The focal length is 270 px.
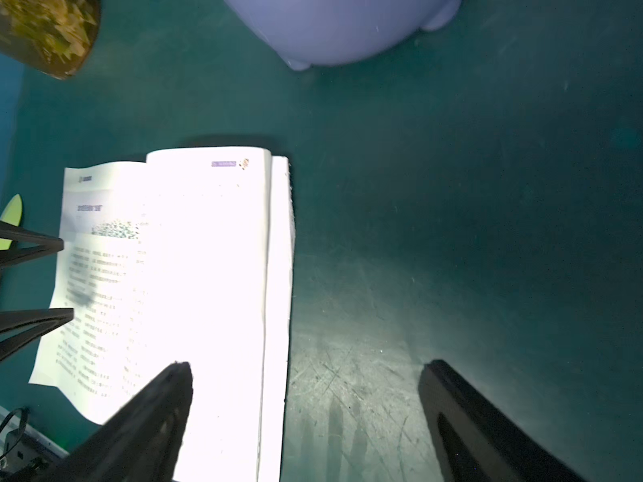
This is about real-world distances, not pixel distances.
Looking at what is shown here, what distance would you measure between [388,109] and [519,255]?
136mm

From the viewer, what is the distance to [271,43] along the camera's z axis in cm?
19.3

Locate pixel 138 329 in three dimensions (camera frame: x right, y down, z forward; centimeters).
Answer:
(-19.1, 8.5, 26.8)

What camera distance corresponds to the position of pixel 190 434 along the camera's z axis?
248 millimetres

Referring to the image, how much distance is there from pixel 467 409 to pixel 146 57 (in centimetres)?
46.0

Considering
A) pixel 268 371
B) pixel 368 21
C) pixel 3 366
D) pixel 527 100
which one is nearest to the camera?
pixel 368 21

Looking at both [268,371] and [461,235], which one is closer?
[461,235]

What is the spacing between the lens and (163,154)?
0.264 m

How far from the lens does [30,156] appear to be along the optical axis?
0.412 metres

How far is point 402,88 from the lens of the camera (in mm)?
221

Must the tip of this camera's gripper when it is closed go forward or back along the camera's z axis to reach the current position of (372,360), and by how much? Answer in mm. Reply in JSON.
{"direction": "forward", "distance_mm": 113}

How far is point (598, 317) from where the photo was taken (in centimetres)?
17.3

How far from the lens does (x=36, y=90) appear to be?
0.431m

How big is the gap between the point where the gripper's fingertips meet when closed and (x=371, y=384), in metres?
0.130

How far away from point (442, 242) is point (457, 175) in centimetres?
4.7

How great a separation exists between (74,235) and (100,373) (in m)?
0.171

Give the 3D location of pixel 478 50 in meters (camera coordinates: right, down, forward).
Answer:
(0.115, -0.132, 0.206)

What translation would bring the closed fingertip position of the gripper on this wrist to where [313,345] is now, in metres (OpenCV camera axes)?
(0.000, 0.032, 0.127)

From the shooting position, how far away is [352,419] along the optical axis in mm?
210

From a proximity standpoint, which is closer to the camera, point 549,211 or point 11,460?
point 549,211

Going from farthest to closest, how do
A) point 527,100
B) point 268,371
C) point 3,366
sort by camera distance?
point 3,366, point 268,371, point 527,100

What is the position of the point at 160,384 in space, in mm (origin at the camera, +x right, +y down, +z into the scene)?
(-51, 42, 82)

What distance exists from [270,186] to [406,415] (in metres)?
0.198

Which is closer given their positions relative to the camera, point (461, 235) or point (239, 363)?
point (461, 235)

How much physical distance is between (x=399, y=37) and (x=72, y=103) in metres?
0.486

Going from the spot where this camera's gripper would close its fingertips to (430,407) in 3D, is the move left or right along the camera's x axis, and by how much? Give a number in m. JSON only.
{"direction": "right", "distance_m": 0.042}

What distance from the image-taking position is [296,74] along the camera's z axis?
0.252 m
